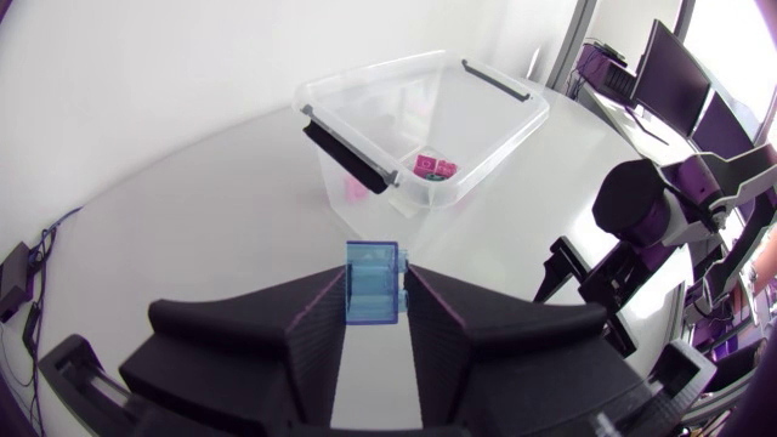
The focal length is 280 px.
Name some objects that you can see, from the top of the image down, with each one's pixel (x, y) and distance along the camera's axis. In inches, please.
clear plastic storage box: [398, 142], 16.9 in
pink toy brick: [424, 165], 16.7 in
pink toy brick: [443, 168], 16.6 in
pink toy brick: [356, 192], 12.4 in

